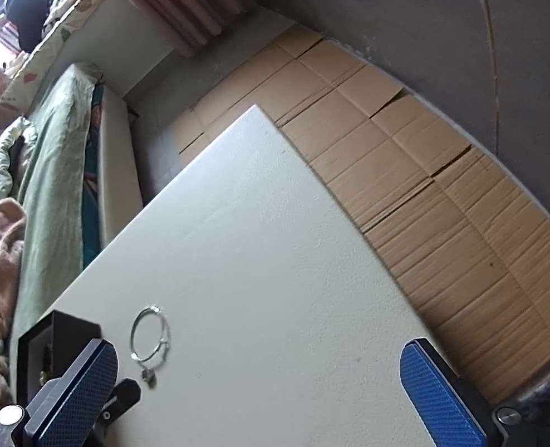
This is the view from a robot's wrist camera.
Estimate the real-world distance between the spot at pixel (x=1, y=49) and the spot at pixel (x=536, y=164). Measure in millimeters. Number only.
2872
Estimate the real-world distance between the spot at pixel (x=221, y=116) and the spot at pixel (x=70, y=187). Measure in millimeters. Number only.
628
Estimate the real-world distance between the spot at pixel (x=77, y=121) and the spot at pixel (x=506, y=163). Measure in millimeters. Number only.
1208
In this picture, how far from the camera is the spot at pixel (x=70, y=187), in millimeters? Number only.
738
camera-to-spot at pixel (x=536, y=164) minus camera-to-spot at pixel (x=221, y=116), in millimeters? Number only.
-718
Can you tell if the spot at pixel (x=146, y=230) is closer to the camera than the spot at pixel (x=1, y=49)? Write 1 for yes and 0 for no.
1
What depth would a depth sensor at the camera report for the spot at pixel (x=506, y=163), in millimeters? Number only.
585
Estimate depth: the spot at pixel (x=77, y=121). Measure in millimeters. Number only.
964
